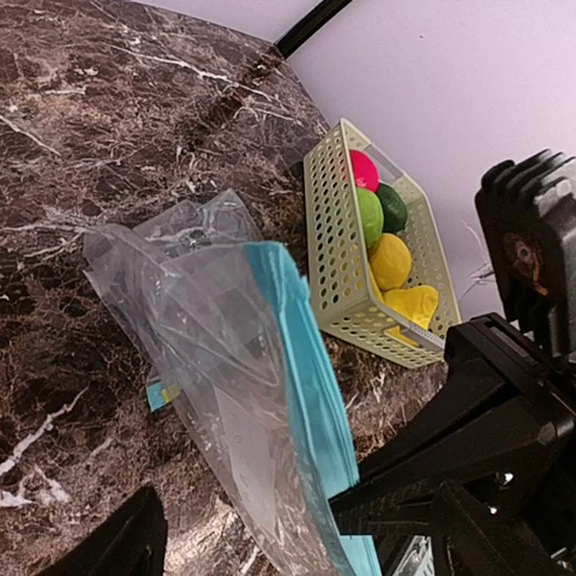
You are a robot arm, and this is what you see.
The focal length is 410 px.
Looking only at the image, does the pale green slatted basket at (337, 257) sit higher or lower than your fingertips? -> higher
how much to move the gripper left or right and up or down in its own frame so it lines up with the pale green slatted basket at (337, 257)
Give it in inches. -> 1.7 to the right / 2.0 down
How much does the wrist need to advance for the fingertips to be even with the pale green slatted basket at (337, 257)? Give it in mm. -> 330
